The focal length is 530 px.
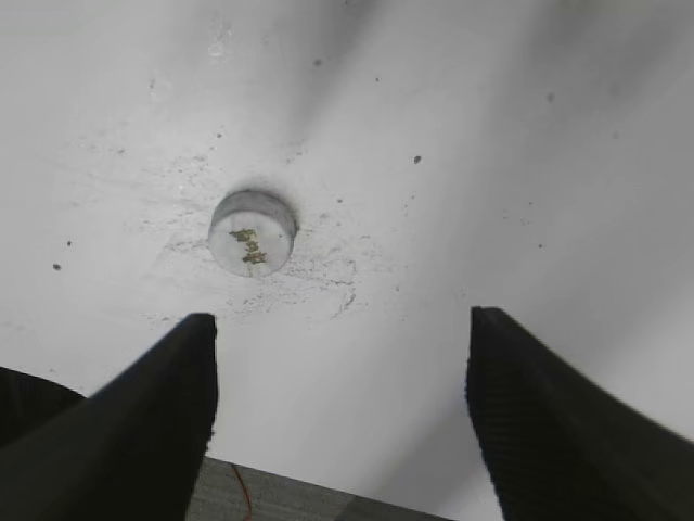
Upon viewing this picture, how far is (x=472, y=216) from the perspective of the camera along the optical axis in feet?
0.615

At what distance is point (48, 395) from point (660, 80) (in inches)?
10.97

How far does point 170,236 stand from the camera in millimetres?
193

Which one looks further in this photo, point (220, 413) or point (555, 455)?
point (220, 413)

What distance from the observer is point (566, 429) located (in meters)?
0.075

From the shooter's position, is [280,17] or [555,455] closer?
[555,455]

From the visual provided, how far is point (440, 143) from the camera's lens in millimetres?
171

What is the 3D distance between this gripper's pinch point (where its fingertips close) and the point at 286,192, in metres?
0.077

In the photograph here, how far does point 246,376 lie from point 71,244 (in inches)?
3.58

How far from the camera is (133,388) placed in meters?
0.085

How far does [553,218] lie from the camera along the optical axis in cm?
18.7

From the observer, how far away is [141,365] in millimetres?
92

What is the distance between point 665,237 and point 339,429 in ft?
0.538

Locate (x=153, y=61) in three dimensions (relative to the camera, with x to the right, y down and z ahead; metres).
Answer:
(-0.057, -0.052, 0.156)

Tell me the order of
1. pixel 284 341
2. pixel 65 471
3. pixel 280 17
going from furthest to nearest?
pixel 284 341 > pixel 280 17 > pixel 65 471

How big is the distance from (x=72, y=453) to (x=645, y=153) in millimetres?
175

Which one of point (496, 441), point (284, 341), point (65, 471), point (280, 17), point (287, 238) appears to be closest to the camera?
point (65, 471)

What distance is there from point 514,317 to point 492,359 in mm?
120

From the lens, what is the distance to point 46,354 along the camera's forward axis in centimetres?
22.7

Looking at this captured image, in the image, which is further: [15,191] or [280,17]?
[15,191]

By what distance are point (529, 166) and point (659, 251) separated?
2.50 inches

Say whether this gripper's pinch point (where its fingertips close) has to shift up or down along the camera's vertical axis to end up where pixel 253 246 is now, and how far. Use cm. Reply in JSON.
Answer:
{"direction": "up", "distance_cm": 2.3}

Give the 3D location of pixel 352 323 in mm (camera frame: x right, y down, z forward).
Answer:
(1, 34, 218)

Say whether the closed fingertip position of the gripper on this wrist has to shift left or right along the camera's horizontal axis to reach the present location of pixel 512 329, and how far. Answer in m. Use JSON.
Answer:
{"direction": "right", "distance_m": 0.033}

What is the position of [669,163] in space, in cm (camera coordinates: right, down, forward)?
(10.4, -2.5, 17.4)

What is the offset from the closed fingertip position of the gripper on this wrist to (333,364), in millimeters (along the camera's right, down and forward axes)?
(-6, 29, 112)

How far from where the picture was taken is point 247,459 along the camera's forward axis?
27.3 cm
